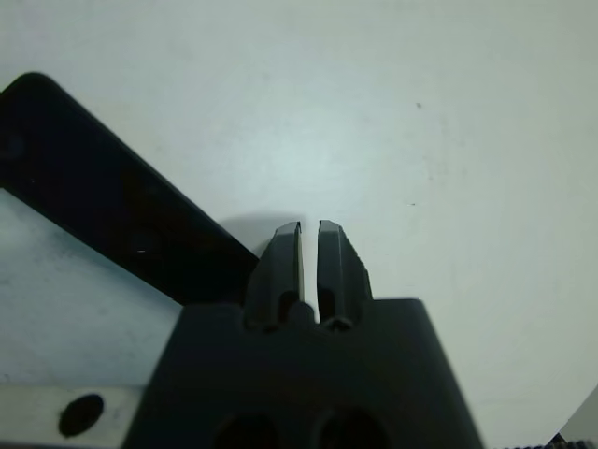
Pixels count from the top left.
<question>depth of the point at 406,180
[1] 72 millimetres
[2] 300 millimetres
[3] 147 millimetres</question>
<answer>3</answer>
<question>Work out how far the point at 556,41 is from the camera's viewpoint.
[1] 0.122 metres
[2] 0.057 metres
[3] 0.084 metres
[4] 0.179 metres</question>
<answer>4</answer>
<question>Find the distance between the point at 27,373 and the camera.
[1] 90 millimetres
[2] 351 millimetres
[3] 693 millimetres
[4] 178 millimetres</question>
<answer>1</answer>
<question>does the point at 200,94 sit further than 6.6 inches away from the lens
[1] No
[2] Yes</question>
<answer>1</answer>
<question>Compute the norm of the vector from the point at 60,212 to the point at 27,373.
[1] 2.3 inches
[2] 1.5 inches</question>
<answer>1</answer>
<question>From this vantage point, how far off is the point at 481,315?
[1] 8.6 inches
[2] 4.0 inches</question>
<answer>1</answer>
